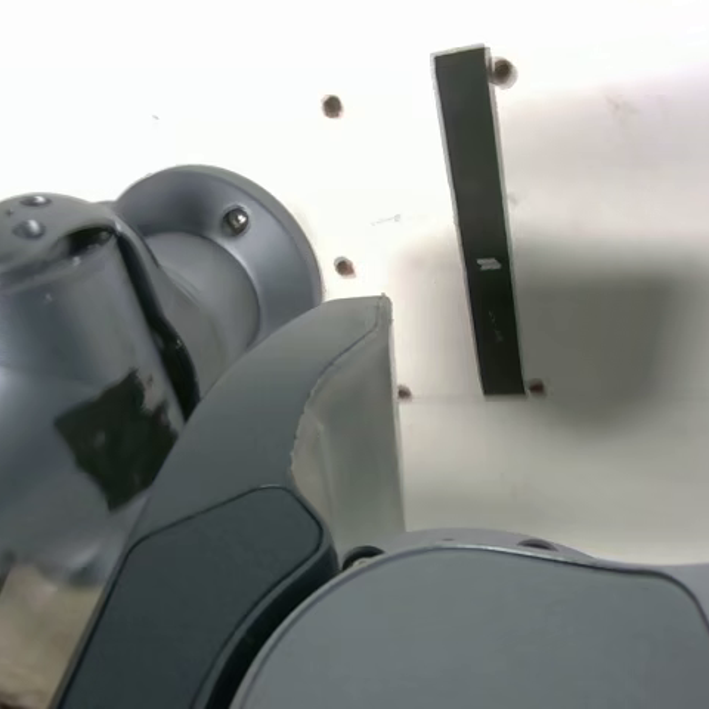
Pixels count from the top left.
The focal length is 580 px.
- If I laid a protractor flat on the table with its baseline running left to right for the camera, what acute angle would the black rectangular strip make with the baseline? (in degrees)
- Approximately 77°.
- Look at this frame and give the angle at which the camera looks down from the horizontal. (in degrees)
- Approximately 54°.
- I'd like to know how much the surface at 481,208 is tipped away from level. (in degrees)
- Approximately 0°.
